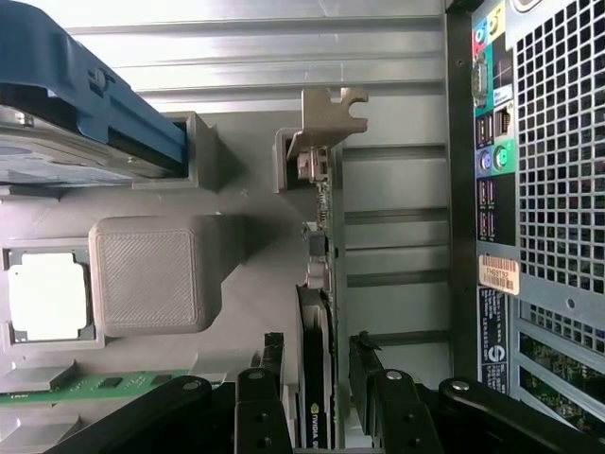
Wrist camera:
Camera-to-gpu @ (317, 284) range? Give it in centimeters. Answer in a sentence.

Looking through the camera, the gpu @ (317, 284) is about 16.2 cm away.

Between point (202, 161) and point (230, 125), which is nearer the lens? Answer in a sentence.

In the comparison between point (230, 125) and point (202, 161), the closer to the camera is point (202, 161).

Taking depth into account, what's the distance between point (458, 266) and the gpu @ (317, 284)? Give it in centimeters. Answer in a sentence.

The estimated distance from the gpu @ (317, 284) to point (458, 266) is 10.7 cm.

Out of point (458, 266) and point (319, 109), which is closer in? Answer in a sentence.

Weighing point (458, 266) against point (319, 109) for camera distance, the nearer is point (319, 109).

